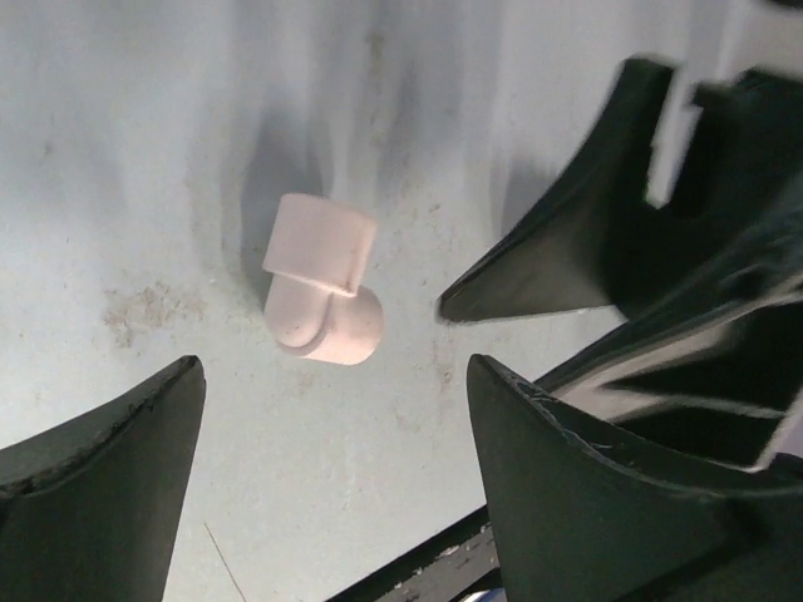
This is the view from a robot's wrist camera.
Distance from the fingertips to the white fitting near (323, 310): 50 mm.
